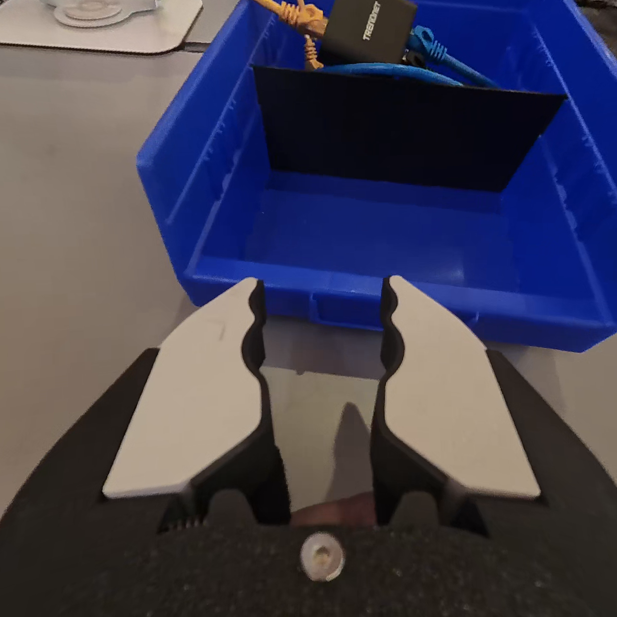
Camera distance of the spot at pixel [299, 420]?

The camera is 0.185 meters from the spot at pixel [299, 420].

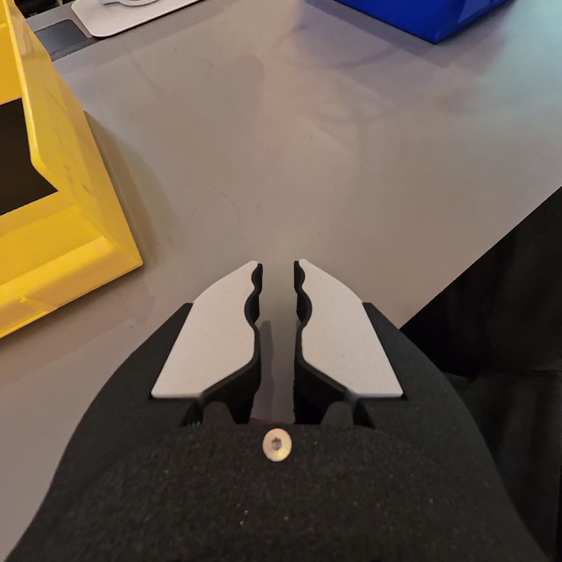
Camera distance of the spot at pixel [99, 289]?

The camera is 0.198 meters from the spot at pixel [99, 289].

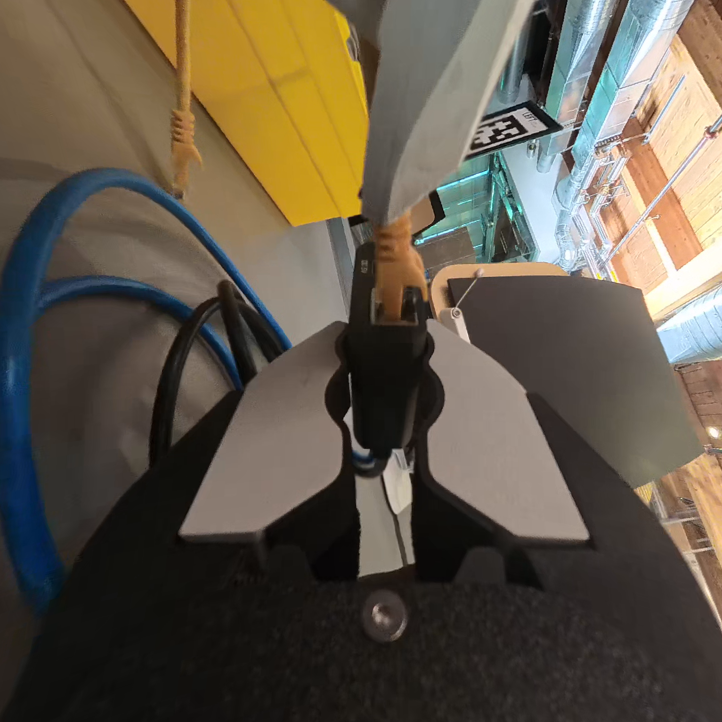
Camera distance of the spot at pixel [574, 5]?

The camera is 3.248 meters from the spot at pixel [574, 5].

